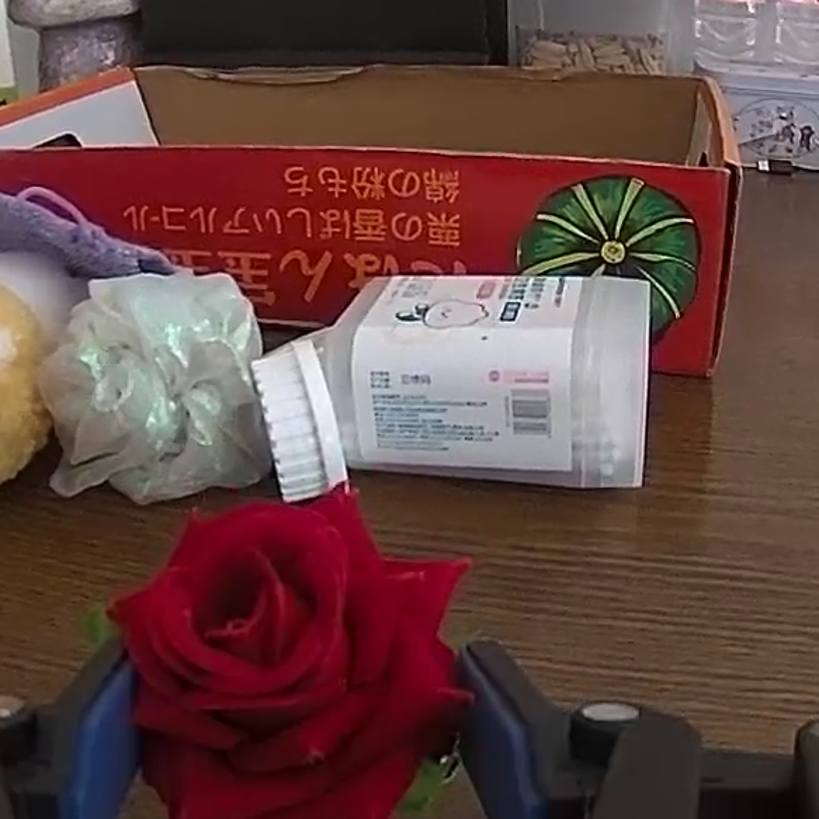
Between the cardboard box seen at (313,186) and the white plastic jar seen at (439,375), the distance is 11.0 centimeters.
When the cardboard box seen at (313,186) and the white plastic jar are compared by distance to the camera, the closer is the white plastic jar.
